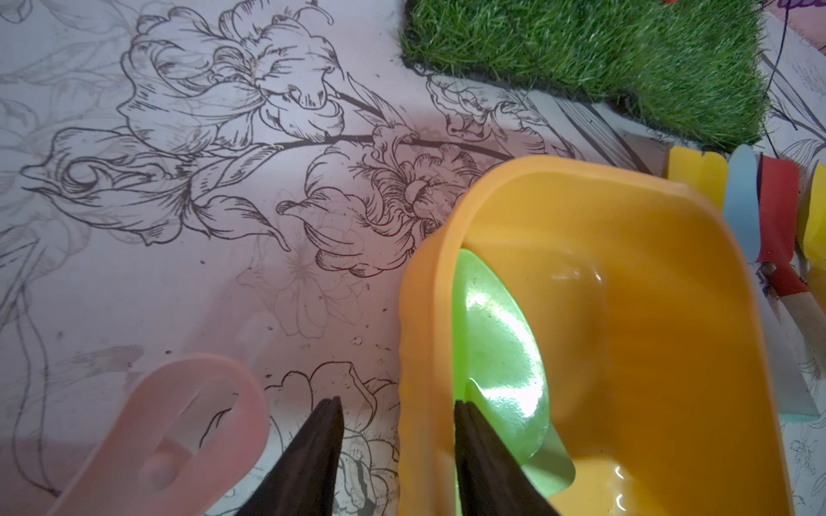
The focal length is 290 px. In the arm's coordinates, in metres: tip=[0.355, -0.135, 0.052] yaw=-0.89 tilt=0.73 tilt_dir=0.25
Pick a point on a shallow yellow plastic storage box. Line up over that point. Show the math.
Shallow yellow plastic storage box: at (615, 256)
Spot straight below the gripper: (401, 417)
Offset right in the image ≈ 0.120 m
Offset up in the image ≈ 0.058 m
Image right, in the arm's axes = (cos(yaw), sin(yaw)) = (cos(-0.89), sin(-0.89)) = (0.629, -0.777)
Image up, in the arm's axes = (-sin(yaw), cos(yaw)) = (0.777, 0.629)
Move = offset right × image right + offset up × image up = 0.120 × (0.629, -0.777) + 0.058 × (0.777, 0.629) = (0.121, -0.057) m
Goal = tip + move = (0.355, -0.135) + (0.121, -0.057) = (0.476, -0.192) m
Length of the move = √(0.121² + (-0.057)²) = 0.134 m
Lined up already (within 0.02 m)? 0.134 ≥ 0.02, so no
